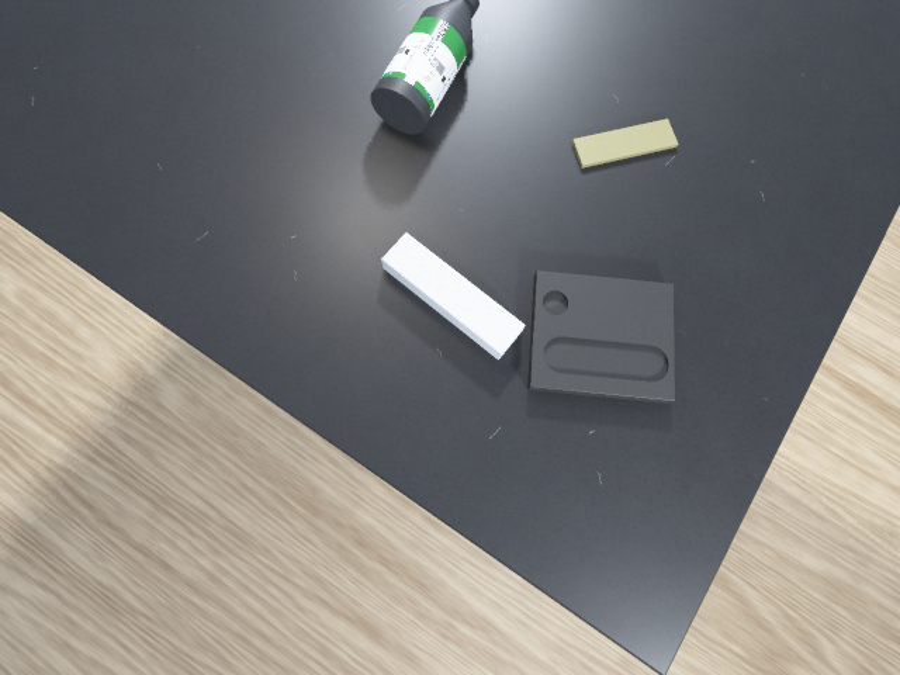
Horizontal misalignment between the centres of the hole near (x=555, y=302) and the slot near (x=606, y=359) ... 7 cm
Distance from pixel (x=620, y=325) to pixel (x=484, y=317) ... 13 cm
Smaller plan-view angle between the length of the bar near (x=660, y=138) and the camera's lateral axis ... 15 degrees
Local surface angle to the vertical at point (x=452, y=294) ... 90 degrees
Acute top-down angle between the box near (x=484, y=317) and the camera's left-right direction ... 39 degrees
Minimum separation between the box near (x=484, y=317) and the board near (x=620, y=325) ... 1 cm
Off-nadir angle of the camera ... 15 degrees
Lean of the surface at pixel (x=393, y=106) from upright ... 0 degrees
